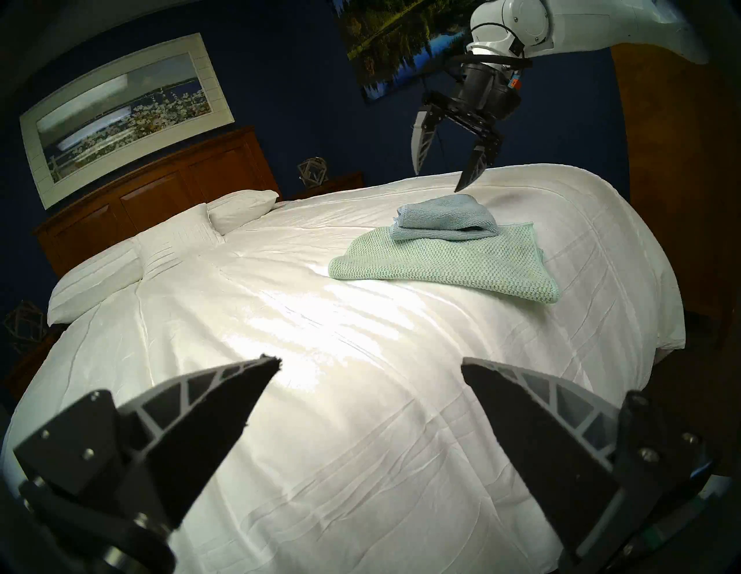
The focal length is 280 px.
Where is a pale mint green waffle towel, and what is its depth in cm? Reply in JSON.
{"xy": [502, 263], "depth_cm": 32.0}
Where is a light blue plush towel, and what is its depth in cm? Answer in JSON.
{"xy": [454, 218], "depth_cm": 37.5}
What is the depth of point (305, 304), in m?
0.35
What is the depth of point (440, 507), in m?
0.20
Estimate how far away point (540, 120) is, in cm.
104.8
